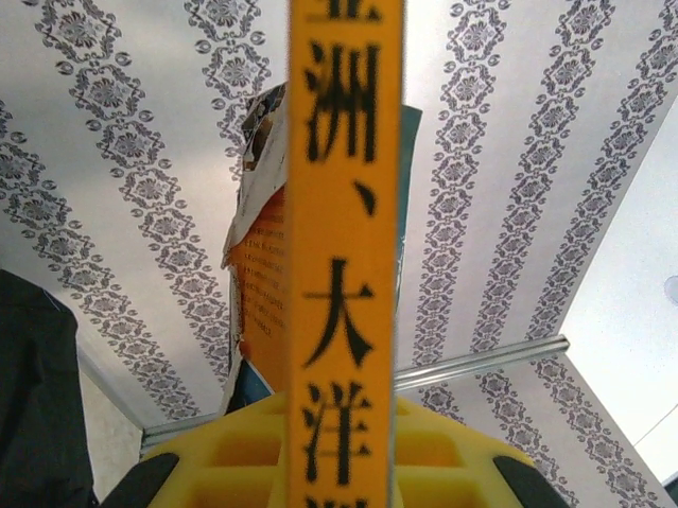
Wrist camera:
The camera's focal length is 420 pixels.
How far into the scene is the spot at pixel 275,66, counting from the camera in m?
~0.443 m.

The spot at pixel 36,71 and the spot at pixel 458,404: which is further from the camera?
The spot at pixel 458,404.

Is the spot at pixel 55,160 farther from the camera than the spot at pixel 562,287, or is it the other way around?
The spot at pixel 562,287.

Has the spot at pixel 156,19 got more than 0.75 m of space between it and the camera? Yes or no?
No.

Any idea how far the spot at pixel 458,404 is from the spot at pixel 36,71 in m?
~0.897 m.

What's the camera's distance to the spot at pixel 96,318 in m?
~0.626 m.

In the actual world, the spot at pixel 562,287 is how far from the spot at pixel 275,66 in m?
~0.725 m.

